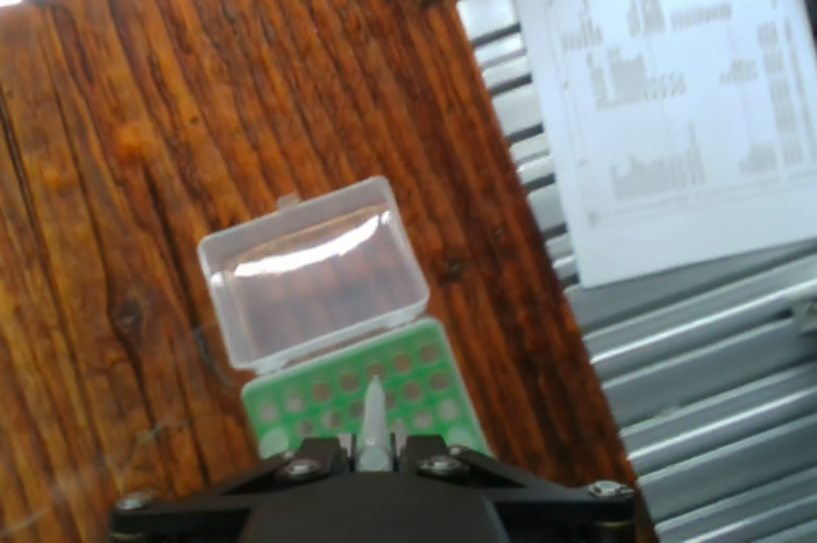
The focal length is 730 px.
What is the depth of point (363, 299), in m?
0.512
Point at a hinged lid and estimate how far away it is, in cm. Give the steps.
Position in the image: (314, 278)
Edges: (283, 198), (337, 346)
Span in pixels = √((337 - 283)² + (346 - 198)²) = 158 px
True span ≈ 10.1 cm
Distance from the camera = focal length · true span / span in pixels = 730 · 10.1 / 158 = 46.7 cm
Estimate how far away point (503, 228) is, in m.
0.554
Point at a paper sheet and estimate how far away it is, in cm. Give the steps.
Position in the image: (670, 41)
Edges: (546, 126), (816, 66)
Span in pixels = √((816 - 546)² + (126 - 66)²) = 277 px
True span ≈ 20.9 cm
Distance from the camera = focal length · true span / span in pixels = 730 · 20.9 / 277 = 55.1 cm
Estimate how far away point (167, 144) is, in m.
0.551
